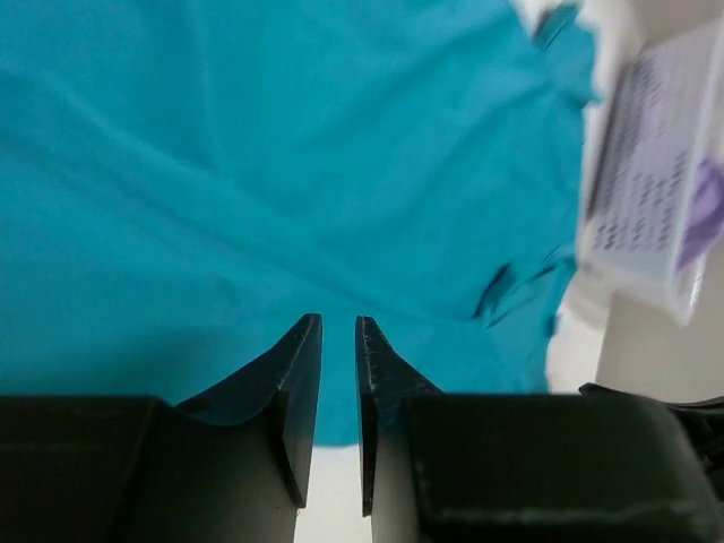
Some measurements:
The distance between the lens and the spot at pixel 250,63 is 8 inches.
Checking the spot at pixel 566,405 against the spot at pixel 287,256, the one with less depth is the spot at pixel 566,405.
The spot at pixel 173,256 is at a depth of 7 inches.
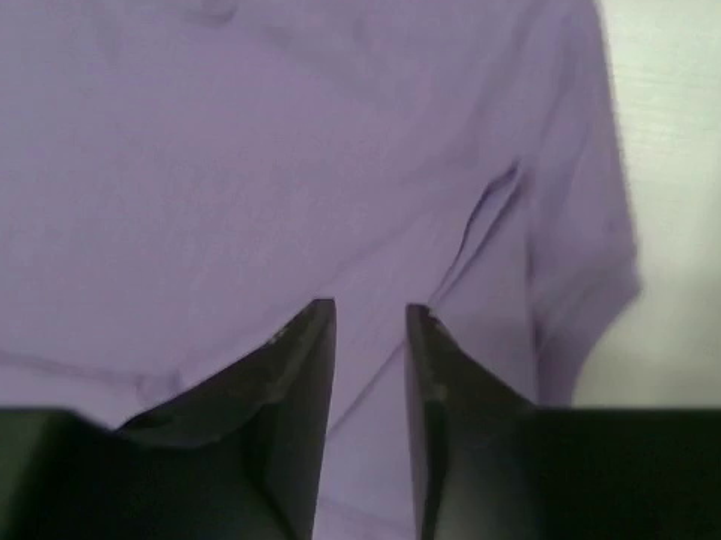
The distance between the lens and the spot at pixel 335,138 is 11 inches.
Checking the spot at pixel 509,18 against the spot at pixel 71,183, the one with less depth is the spot at pixel 509,18.
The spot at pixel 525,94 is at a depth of 10 inches.
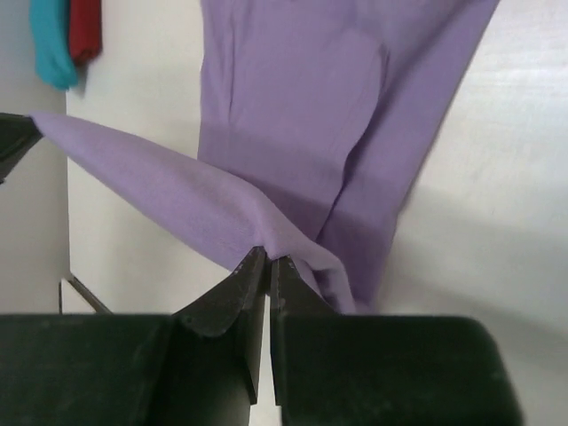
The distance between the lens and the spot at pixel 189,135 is 16 inches.
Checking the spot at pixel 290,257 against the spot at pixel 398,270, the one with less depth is the spot at pixel 290,257.
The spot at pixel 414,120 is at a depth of 8 inches.
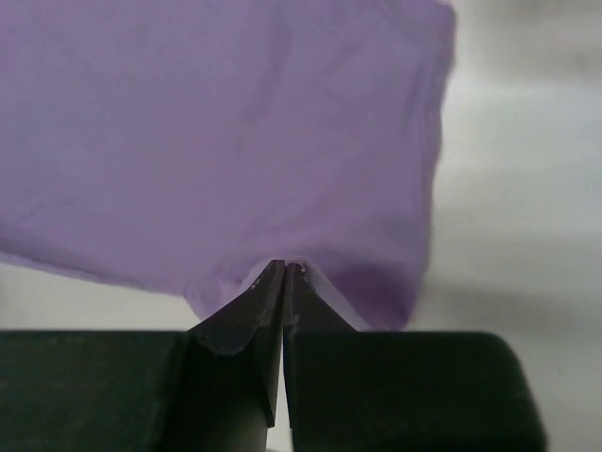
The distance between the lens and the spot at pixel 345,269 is 11 inches.
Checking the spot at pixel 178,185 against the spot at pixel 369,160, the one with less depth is the spot at pixel 369,160.
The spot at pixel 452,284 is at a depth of 9 inches.
